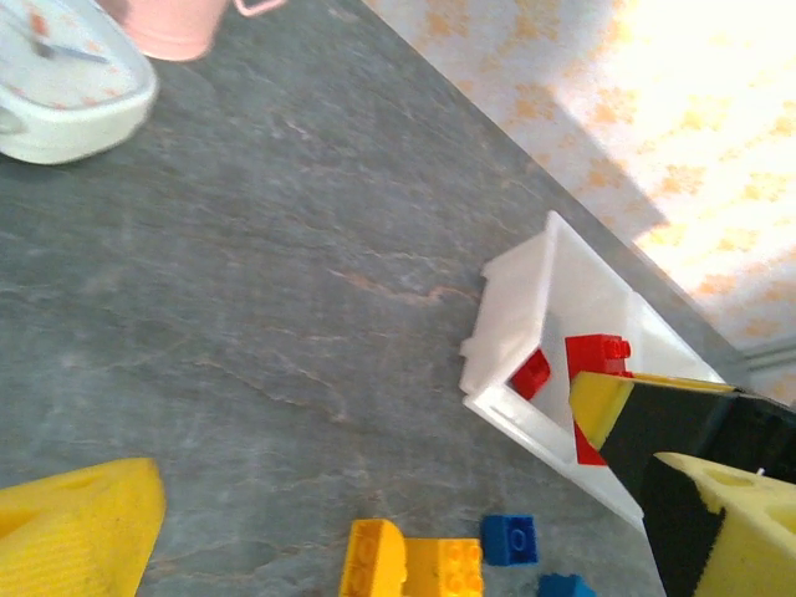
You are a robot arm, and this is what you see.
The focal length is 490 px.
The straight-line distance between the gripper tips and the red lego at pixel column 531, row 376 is 33 cm.
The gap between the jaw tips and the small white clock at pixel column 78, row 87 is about 26 cm.
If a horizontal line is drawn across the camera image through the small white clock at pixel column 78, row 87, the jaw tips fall below it.
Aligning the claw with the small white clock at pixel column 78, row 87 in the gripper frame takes 16 cm to the left and 6 cm up.
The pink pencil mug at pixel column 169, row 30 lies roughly 33 cm from the fingertips.
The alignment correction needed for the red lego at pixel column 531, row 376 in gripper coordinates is 11 cm to the right and 16 cm down.
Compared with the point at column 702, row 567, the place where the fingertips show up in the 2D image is higher.
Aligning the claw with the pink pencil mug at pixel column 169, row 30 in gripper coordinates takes 15 cm to the left and 9 cm up.
